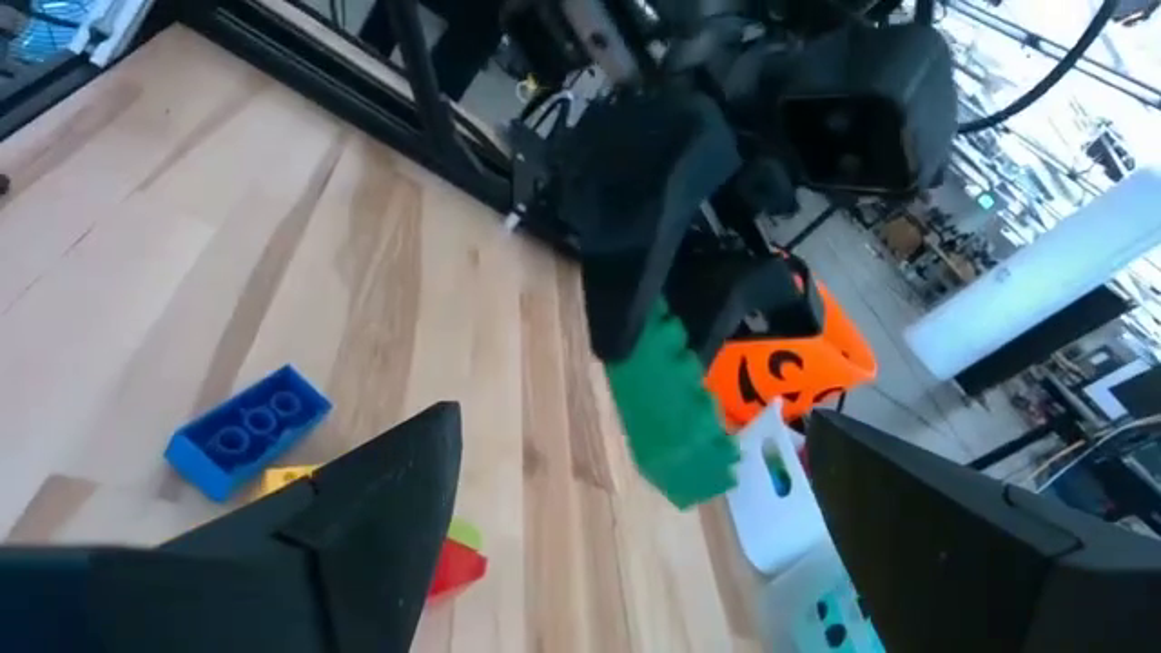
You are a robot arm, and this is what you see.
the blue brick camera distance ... 10.2 inches
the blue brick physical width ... 1.3 inches
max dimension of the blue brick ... 2.6 inches
